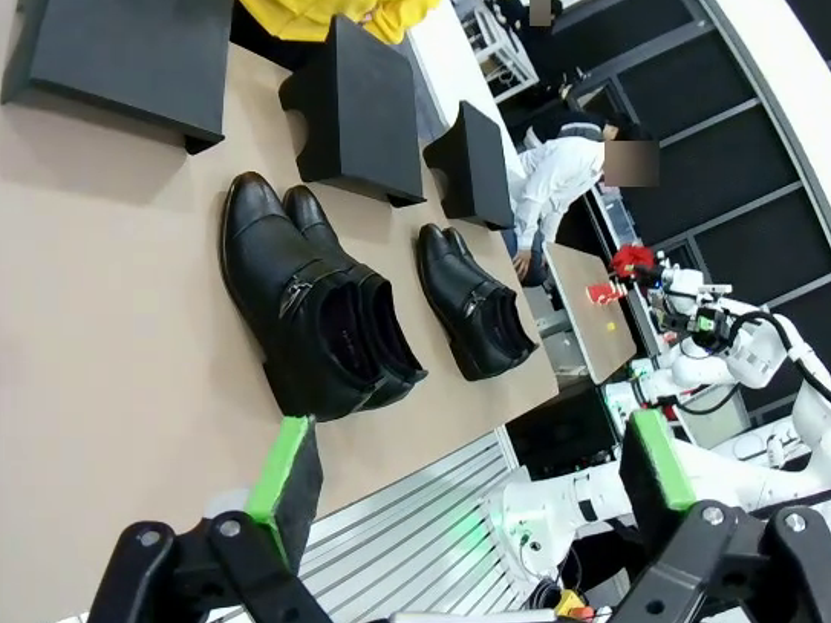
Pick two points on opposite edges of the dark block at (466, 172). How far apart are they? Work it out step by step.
True size: about 22.1 cm
Opposite edges: (458, 114), (473, 222)
Apparent size = sqrt((473 - 458)^2 + (222 - 114)^2) = 109 px
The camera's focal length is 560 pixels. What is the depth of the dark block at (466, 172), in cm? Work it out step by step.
Distance from the camera = focal length * true size / apparent size = 560 * 22.1 / 109 = 113.5 cm
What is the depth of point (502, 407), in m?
0.945
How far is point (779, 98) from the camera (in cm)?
391.8
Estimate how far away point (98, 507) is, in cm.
29.9
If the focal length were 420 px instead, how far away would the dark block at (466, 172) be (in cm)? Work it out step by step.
Distance from the camera = focal length * true size / apparent size = 420 * 22.1 / 109 = 85.2 cm
